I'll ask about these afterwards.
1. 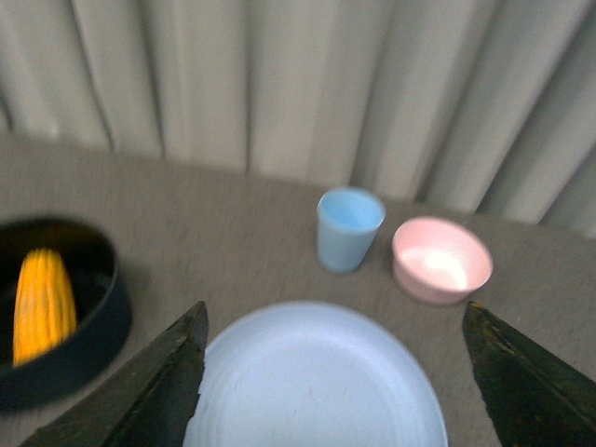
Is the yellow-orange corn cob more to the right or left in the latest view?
left
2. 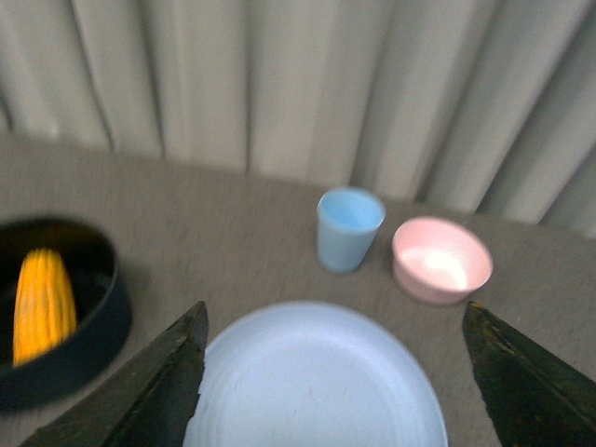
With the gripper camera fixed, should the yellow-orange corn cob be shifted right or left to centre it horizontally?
right
